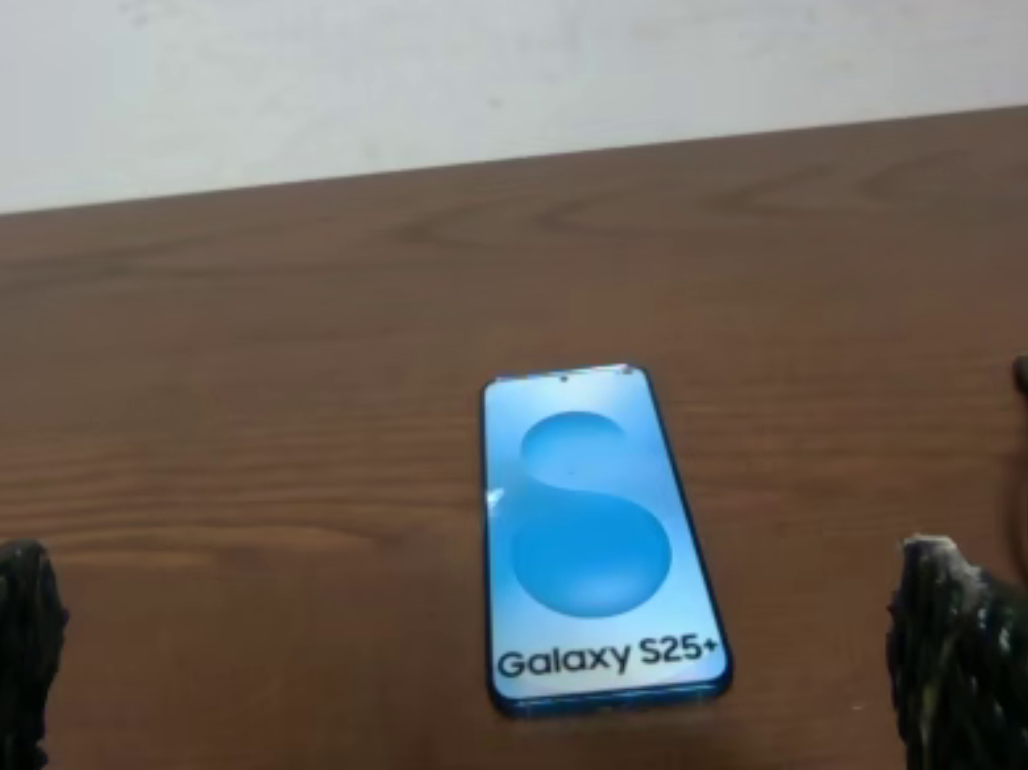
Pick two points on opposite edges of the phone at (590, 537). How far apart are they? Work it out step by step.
Actual size ≈ 7.2 cm
Edges: (486, 547), (691, 528)
Apparent size = √((691 − 486)² + (547 − 528)²) = 206 px
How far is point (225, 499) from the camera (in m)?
0.348
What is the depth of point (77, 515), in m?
0.347
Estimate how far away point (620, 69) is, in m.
0.586
